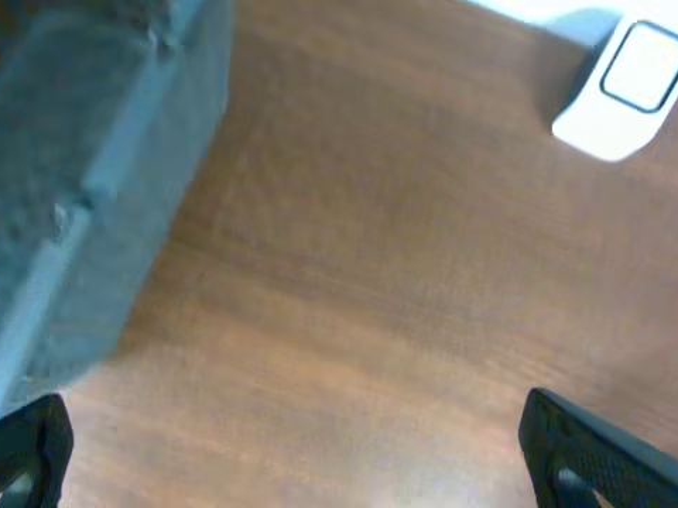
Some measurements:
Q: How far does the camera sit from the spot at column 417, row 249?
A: Maybe 52.0 centimetres.
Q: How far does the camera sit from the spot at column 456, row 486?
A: Maybe 47.7 centimetres.
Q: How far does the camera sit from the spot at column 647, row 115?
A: Maybe 51.5 centimetres.
